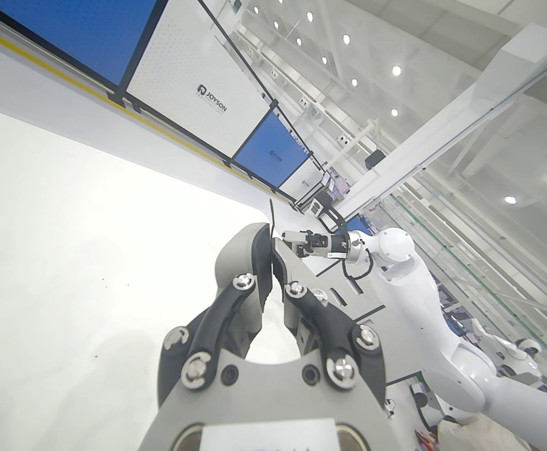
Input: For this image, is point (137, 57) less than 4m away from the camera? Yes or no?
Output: Yes.
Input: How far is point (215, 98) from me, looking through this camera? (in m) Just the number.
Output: 1.92
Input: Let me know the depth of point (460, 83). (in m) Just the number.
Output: 2.99
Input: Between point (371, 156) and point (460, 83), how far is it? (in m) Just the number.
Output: 1.64
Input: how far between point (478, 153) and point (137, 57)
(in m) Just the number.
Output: 5.25
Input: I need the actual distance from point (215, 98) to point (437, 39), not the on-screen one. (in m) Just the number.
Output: 3.74
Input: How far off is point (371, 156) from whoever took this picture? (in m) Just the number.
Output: 3.59
